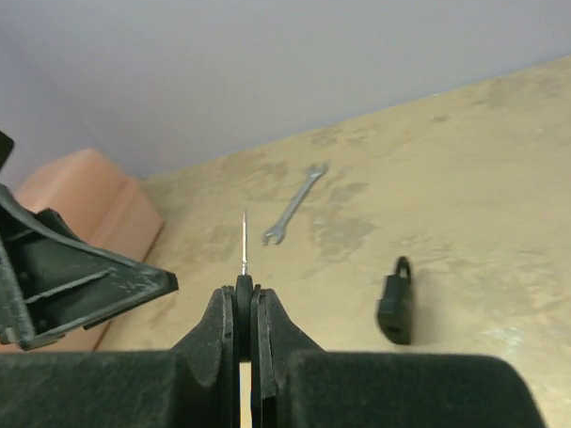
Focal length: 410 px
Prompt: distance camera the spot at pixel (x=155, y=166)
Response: About 980 mm

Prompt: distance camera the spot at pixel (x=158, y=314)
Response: About 633 mm

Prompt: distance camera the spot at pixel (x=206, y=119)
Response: About 831 mm

